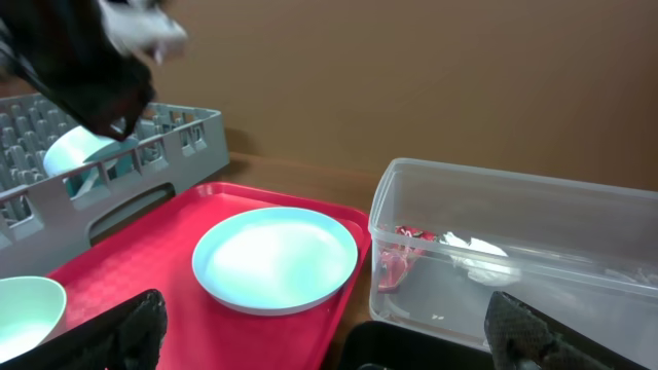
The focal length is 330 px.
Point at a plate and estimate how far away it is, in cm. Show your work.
Location: (275, 257)
Edge pixels: (192, 261), (356, 261)
Apparent size = 356 − 192 = 164 px
Real size ≈ 18.1 cm
Depth = focal length × real size / apparent size = 330 × 18.1 / 164 = 36.4 cm
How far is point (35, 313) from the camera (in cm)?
29.4
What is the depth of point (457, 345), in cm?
24.7
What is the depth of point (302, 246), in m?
0.41
